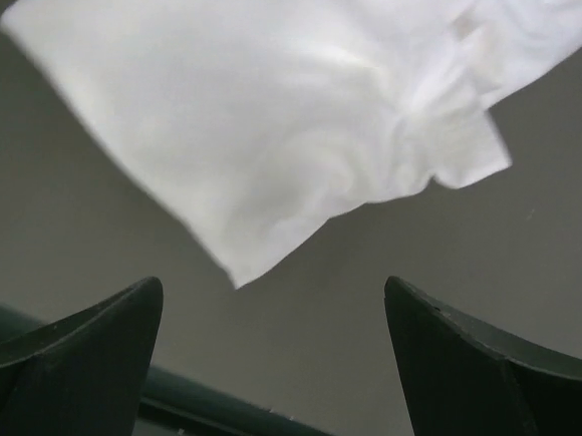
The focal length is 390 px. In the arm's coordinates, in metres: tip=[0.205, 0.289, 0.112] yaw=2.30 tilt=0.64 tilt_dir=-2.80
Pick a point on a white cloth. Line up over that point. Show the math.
White cloth: pixel (266, 109)
Where the gripper would land: (238, 230)
Offset right in the picture ≈ 0.016 m
Offset up in the picture ≈ 0.064 m
Picture right, in the arm's axes = (cos(yaw), sin(yaw)) = (cos(2.30), sin(2.30)) = (-0.666, 0.746)
Picture up, in the arm's axes = (-sin(yaw), cos(yaw)) = (-0.746, -0.666)
Move = offset right × picture right + offset up × picture up = 0.016 × (-0.666, 0.746) + 0.064 × (-0.746, -0.666) = (-0.058, -0.031) m
New position = tip + move = (0.205, 0.289) + (-0.058, -0.031) = (0.147, 0.258) m
Distance to move = √((-0.058)² + (-0.031)²) = 0.066 m
Lined up before moving (within 0.02 m)? 0.066 ≥ 0.02, so no
